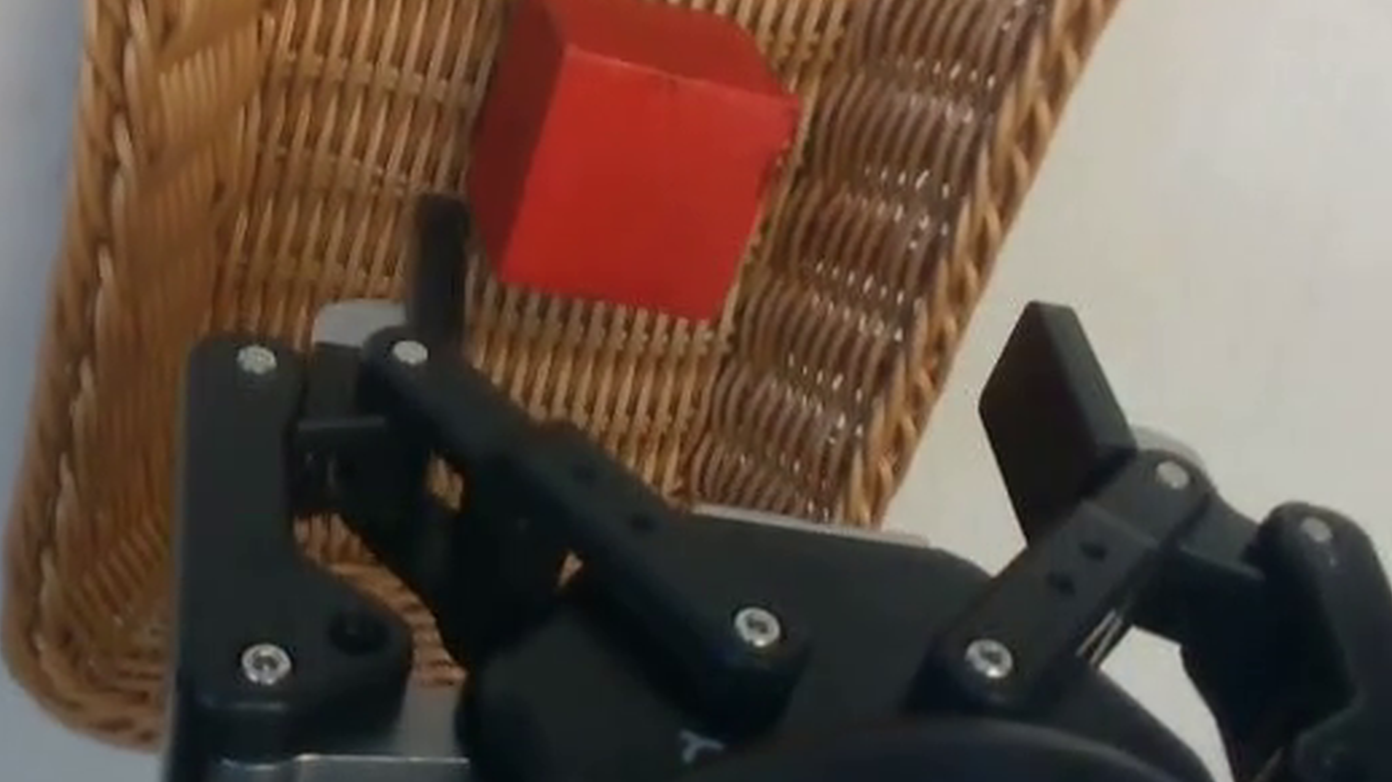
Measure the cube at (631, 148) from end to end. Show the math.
Physical size: about 6.3 cm
Edges: (591, 298), (669, 7)
Size in pixels = sqrt((669 - 591)^2 + (298 - 7)^2) = 301 px
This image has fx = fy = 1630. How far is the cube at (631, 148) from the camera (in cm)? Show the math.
Distance from the camera = focal length * physical size / size in pixels = 1630 * 6.3 / 301 = 34.1 cm
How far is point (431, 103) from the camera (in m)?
0.36
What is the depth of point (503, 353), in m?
0.40
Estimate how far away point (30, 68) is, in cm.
35.8
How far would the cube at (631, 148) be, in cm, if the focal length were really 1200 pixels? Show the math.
Distance from the camera = focal length * physical size / size in pixels = 1200 * 6.3 / 301 = 25.1 cm
